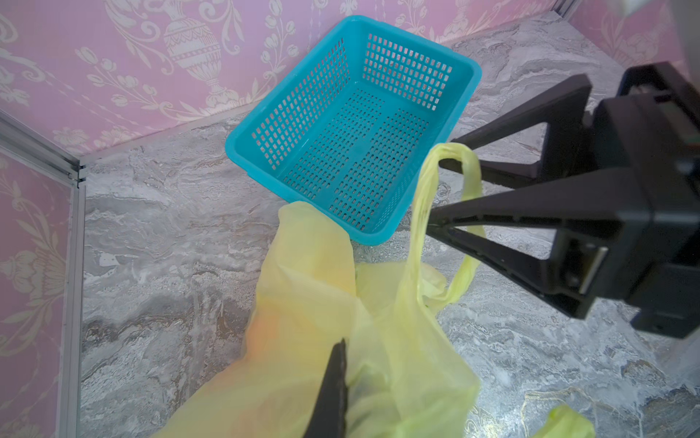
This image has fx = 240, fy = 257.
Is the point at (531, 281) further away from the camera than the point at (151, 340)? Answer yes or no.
no
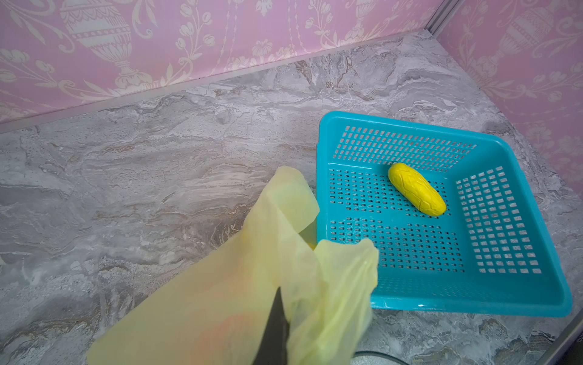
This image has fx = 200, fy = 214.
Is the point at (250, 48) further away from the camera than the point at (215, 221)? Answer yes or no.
yes
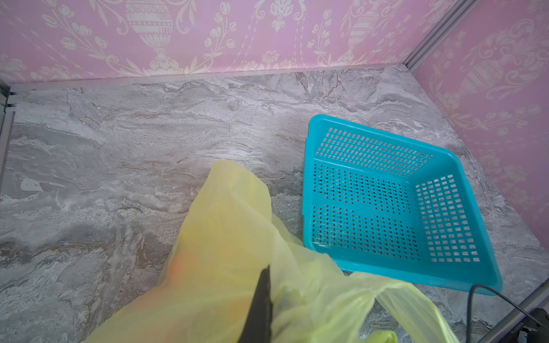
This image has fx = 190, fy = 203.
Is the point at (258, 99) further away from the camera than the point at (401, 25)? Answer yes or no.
no
